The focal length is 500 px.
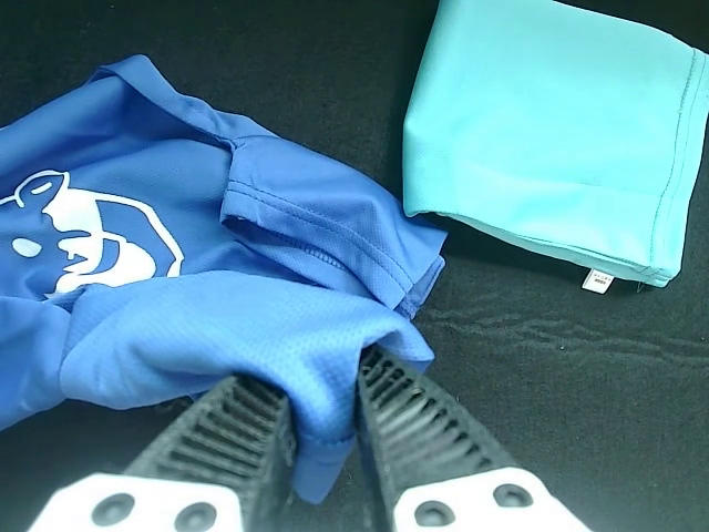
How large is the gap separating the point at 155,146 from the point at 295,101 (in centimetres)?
8.2

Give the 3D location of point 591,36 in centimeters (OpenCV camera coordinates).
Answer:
(13.9, -12.8, 29.1)

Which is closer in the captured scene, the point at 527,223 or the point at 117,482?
the point at 117,482

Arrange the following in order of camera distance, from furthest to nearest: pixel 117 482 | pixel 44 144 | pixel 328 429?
pixel 44 144
pixel 328 429
pixel 117 482

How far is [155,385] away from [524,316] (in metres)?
0.23

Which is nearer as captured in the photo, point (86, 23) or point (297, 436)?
point (297, 436)

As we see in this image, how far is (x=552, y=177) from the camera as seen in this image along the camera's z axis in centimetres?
27.8

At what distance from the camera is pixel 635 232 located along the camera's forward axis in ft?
0.92

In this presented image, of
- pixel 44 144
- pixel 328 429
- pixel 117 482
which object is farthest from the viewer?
pixel 44 144

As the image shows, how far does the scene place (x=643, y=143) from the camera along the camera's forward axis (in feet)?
0.95

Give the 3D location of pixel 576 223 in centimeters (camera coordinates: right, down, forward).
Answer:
(12.4, -1.9, 27.5)

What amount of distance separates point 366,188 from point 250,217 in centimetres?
6.1

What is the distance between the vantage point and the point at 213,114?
269mm

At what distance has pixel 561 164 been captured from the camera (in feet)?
0.92

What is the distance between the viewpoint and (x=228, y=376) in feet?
0.35

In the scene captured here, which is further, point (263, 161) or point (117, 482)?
point (263, 161)

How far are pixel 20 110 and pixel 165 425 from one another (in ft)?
0.61

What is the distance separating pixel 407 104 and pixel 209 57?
0.385 feet

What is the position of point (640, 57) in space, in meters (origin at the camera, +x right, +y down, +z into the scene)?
(0.170, -0.117, 0.294)

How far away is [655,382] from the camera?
0.30 m

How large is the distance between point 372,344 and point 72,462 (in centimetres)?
21.0

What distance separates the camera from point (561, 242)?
0.27 metres

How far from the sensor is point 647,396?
29.4cm
